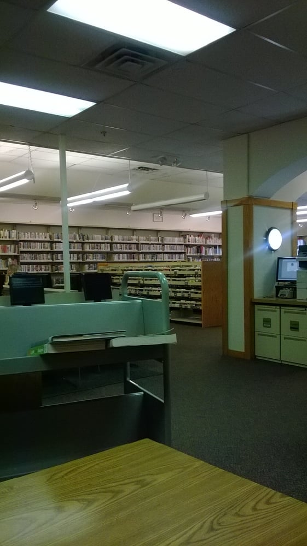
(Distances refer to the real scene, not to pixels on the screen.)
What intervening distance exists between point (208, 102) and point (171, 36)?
55.9 inches

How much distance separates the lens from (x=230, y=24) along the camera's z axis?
3158 mm

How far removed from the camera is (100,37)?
130 inches

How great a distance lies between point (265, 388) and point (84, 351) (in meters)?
2.93

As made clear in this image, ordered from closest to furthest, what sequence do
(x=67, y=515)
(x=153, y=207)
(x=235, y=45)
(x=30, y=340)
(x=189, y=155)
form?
(x=67, y=515)
(x=30, y=340)
(x=235, y=45)
(x=189, y=155)
(x=153, y=207)

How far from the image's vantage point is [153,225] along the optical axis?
1389 centimetres

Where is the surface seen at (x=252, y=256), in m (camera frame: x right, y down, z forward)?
(1.34, -0.22, 5.90)

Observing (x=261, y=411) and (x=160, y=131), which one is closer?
(x=261, y=411)

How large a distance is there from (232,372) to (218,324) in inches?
147

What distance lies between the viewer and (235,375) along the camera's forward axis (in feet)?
16.8

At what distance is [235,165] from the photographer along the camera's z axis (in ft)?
19.7

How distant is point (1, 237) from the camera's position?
11133 millimetres

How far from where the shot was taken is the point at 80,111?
16.3ft

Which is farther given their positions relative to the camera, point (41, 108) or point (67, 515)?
point (41, 108)

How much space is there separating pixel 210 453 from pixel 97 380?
218cm

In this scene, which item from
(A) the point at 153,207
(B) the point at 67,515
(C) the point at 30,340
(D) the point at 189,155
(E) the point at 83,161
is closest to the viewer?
(B) the point at 67,515

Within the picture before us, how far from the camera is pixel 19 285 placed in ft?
9.95

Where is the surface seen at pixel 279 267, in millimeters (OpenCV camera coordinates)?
(1760, -80, 6059)

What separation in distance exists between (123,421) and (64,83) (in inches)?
124

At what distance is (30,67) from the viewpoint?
151 inches

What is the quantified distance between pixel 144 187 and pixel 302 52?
314 inches

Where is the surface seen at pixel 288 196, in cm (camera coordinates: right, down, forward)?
(203, -114, 652)

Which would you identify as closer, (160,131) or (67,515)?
(67,515)
